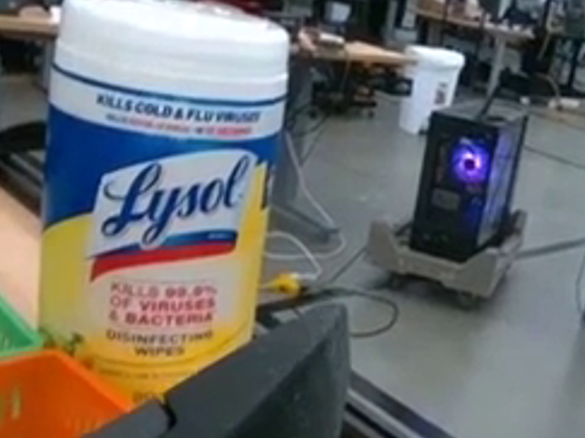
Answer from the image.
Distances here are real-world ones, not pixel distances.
From the spot at pixel (376, 232) to the spot at pixel (217, 280) it is 2.5 metres.
The direct distance between the spot at pixel (352, 169) and the spot at pixel (184, 97) works out to 3.6 metres.
How much farther the spot at pixel (576, 273) is than the spot at pixel (97, 367) from the camera: 2.7 metres.
The spot at pixel (352, 169) has a depth from the camera of 4.0 metres.
The spot at pixel (184, 97) lies at roughly 0.3 metres from the camera.
Of the spot at pixel (376, 232) and the spot at pixel (217, 280), the shallower in depth is the spot at pixel (217, 280).
